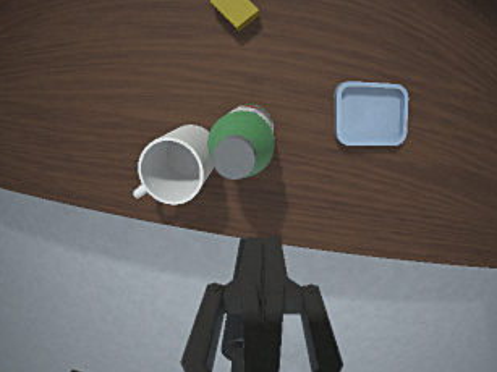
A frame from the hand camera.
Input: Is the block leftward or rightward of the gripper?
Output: Left.
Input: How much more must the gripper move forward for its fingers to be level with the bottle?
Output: 2.2in.
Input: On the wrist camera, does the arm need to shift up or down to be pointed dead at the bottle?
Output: Up.
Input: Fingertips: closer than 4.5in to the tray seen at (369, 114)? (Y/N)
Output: N.
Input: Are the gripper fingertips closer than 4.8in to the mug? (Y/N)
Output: N.
